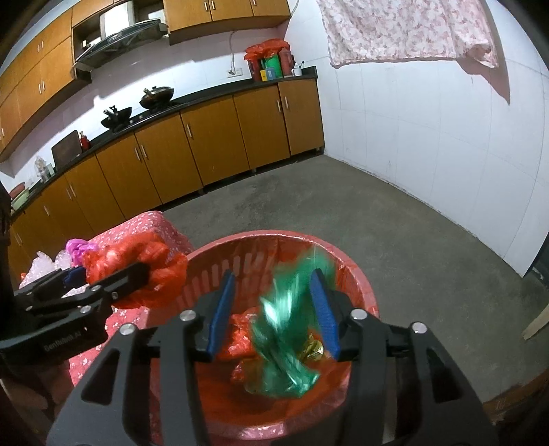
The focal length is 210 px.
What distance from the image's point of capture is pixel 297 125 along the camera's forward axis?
1639 mm

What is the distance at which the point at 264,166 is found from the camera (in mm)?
1820

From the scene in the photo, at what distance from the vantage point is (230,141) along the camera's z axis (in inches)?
59.75

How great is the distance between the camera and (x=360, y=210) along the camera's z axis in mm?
1109

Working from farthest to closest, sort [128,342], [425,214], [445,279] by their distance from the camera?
[425,214] → [445,279] → [128,342]

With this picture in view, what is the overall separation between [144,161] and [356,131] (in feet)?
5.21

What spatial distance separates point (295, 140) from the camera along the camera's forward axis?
1.70 meters

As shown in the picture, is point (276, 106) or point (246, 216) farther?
point (276, 106)

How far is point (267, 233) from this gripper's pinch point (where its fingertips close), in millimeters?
186

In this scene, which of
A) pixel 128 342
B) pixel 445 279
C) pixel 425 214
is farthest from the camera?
pixel 425 214

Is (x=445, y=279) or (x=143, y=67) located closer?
(x=445, y=279)

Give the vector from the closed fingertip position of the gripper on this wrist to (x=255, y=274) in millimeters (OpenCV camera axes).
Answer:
(-32, 49, 216)

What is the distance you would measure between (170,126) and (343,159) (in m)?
1.41

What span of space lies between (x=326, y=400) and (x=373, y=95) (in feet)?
4.75

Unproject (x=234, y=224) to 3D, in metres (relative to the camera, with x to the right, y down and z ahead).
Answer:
(-0.229, 0.008, 1.236)

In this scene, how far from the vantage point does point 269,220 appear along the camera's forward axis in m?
1.21

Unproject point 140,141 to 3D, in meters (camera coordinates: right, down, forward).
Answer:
(-0.973, -0.602, 1.237)

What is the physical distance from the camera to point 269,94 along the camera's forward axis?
1.42 meters

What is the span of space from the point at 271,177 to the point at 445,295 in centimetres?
143.1

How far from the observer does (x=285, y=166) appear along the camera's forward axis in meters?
1.80

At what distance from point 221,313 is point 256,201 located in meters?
1.34

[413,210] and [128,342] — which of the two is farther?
[413,210]

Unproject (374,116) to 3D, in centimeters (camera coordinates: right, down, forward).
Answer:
(65.3, -69.1, 111.9)

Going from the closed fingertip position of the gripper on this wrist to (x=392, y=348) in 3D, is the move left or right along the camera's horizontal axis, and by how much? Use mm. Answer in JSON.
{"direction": "right", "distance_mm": 44}

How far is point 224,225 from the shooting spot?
1249 millimetres

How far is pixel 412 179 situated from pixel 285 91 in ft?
3.77

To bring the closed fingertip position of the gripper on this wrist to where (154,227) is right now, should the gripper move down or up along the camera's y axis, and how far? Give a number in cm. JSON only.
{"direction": "up", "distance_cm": 2.7}
